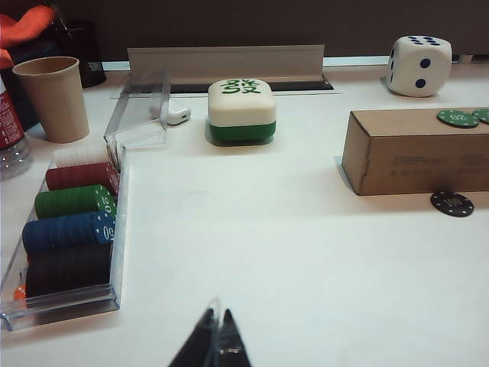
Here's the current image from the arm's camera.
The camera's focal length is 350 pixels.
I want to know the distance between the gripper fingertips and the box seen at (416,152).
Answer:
Roughly 29.8 cm.
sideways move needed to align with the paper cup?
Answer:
Probably 23.2 cm left.
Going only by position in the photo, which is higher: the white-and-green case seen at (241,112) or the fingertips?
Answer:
The white-and-green case seen at (241,112) is higher in the photo.
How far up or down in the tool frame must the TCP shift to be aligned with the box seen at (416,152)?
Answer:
The up/down offset of the box seen at (416,152) from the tool axis, in the gripper's frame, is 5.5 cm down.
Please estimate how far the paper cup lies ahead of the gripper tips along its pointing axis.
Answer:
34.7 cm from the fingertips.
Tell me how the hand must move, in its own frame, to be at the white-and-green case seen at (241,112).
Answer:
Go 0.5 cm left, 4.6 cm down and 34.2 cm forward.
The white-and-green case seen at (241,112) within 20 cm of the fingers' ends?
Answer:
no
